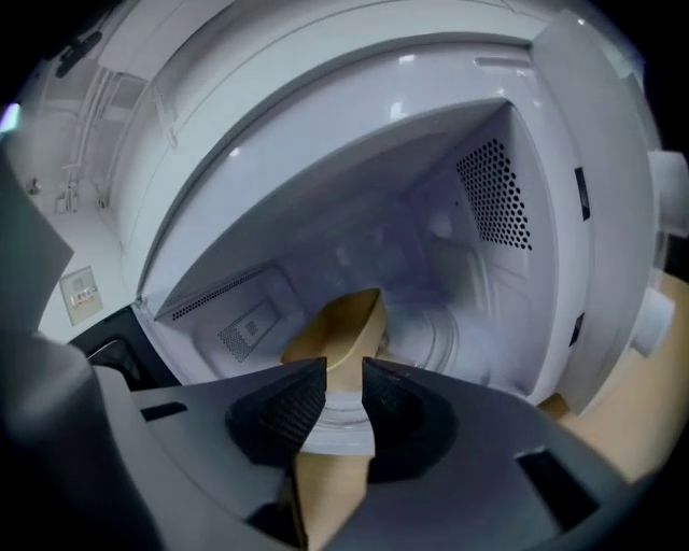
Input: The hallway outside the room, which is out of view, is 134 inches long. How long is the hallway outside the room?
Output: The hallway is 134 inches long.
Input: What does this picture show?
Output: A robot or hand-held gripper with dark fingertips reaches toward a tan container inside a white microwave-like appliance.
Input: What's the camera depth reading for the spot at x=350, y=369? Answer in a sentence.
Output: Looking through the camera, the spot at x=350, y=369 is about 15.6 centimetres away.
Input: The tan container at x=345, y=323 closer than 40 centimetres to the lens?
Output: yes
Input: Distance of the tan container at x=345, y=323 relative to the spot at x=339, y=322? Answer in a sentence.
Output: Between the spot at x=339, y=322 and the tan container at x=345, y=323, the distance is 1.0 centimetres.
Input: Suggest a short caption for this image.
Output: Gripper reaching into a white microwave
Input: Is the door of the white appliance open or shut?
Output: Open
